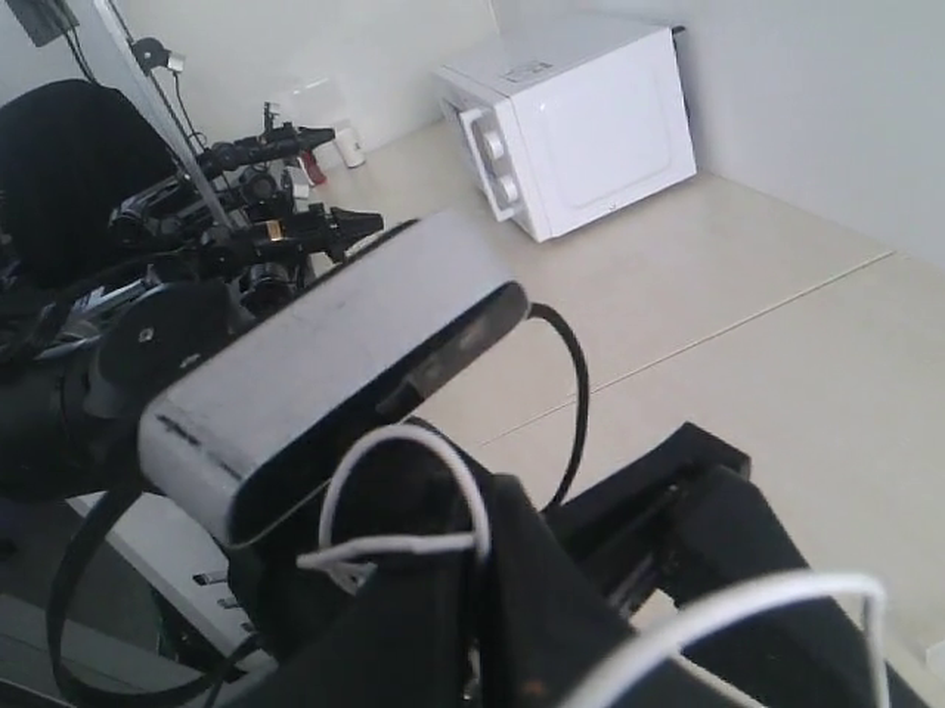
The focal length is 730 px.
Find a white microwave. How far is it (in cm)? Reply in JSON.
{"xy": [569, 126], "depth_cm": 112.0}
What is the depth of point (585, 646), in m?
0.071
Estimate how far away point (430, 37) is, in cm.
196.8
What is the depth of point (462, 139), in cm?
136.0
